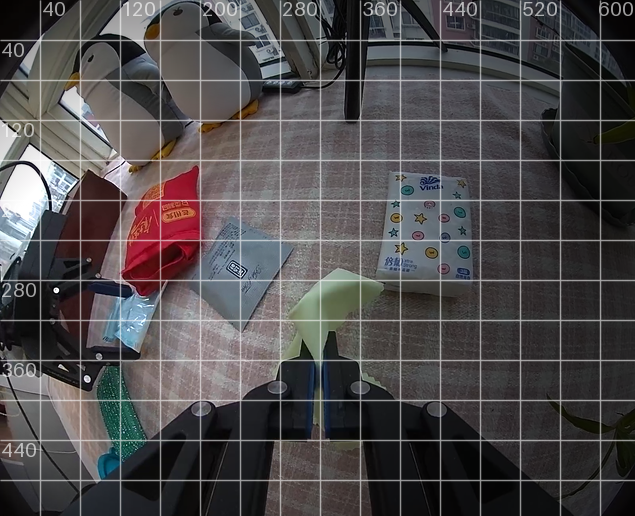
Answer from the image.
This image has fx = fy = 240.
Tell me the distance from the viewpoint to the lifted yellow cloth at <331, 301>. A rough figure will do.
about 12 centimeters
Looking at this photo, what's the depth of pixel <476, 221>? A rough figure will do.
about 14 centimeters
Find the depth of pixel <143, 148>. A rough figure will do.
about 29 centimeters
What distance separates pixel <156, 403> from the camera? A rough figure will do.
about 18 centimeters
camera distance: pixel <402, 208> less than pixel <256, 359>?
yes
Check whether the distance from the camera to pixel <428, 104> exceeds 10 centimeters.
yes
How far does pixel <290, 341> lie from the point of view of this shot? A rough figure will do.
about 16 centimeters
